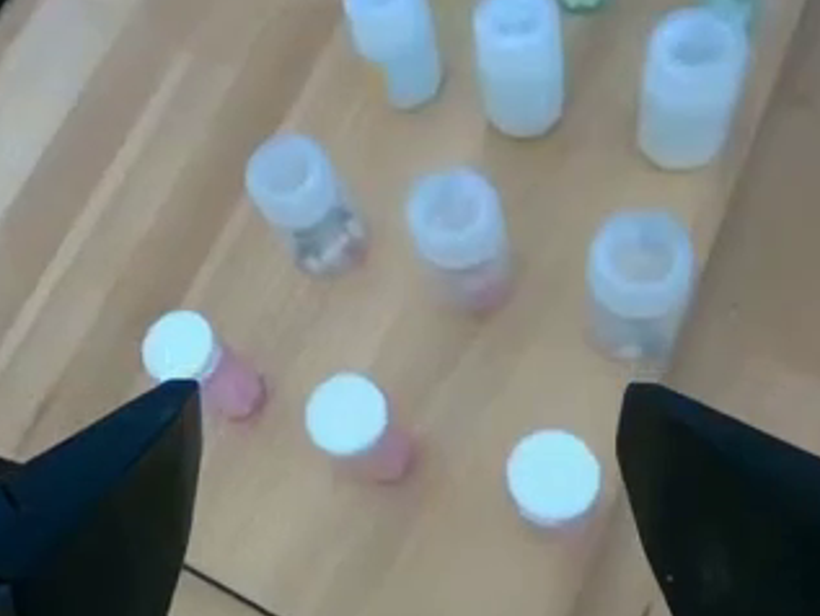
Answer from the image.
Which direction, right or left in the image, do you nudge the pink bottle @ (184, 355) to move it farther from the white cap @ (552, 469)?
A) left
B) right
A
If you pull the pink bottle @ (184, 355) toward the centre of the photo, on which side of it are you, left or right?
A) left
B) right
B
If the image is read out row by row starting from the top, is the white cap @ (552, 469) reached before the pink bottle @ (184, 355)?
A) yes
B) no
B
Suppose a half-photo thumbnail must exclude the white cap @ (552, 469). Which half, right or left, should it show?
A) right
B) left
B
